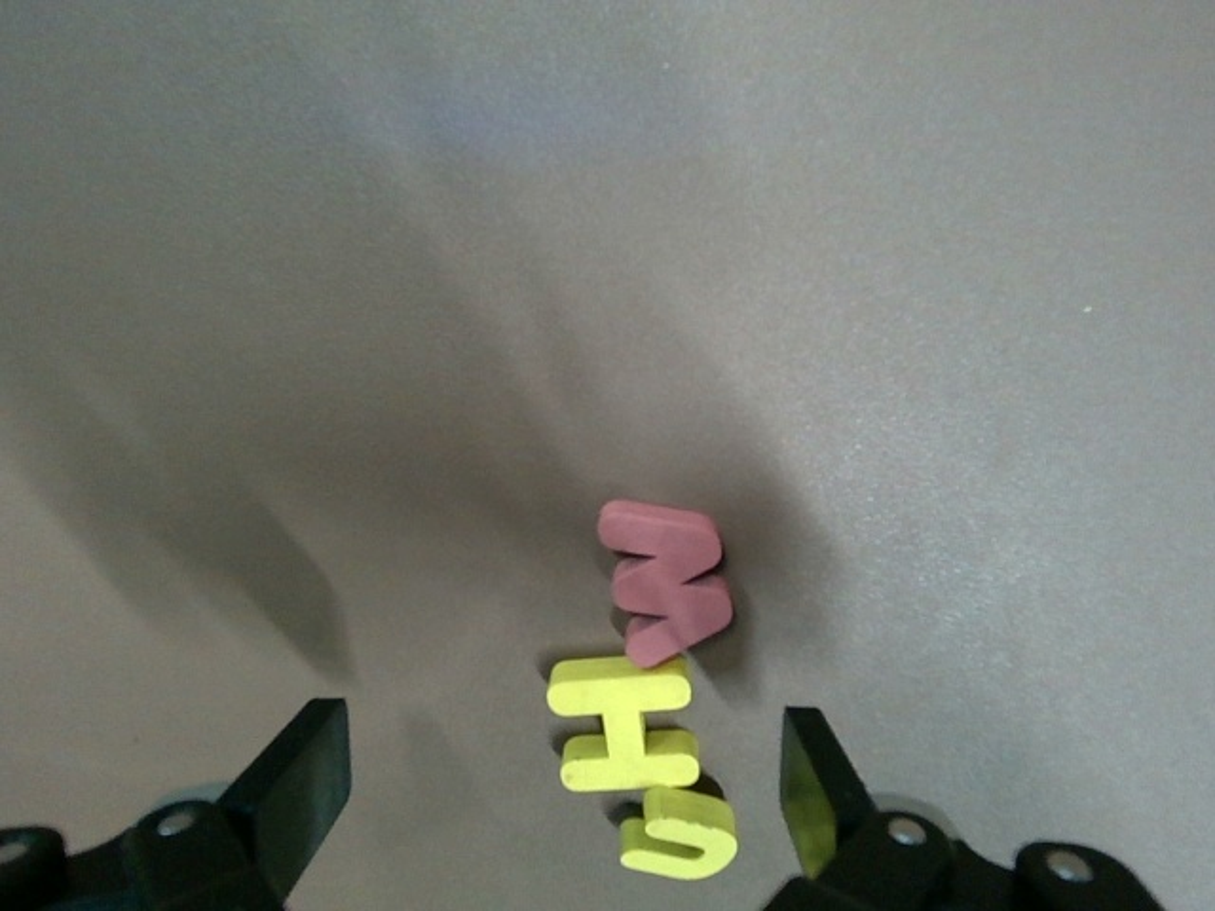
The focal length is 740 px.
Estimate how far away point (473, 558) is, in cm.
15.7
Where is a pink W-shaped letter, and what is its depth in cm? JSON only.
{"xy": [665, 583], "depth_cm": 14.8}
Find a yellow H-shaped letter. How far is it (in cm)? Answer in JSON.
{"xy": [621, 760], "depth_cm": 16.3}
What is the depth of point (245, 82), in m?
0.14
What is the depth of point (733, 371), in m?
0.14
